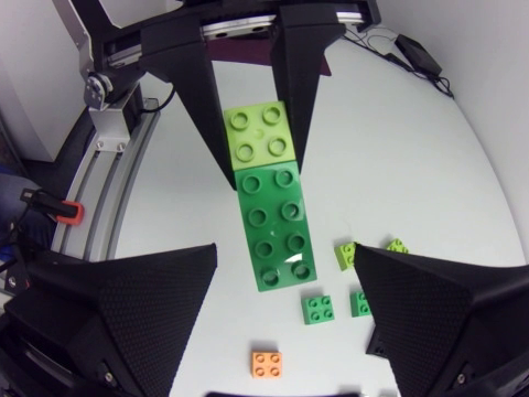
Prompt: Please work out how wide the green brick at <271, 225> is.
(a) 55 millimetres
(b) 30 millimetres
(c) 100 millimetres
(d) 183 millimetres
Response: (b) 30 millimetres

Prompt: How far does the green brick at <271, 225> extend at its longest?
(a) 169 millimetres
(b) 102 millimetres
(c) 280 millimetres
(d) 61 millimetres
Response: (d) 61 millimetres

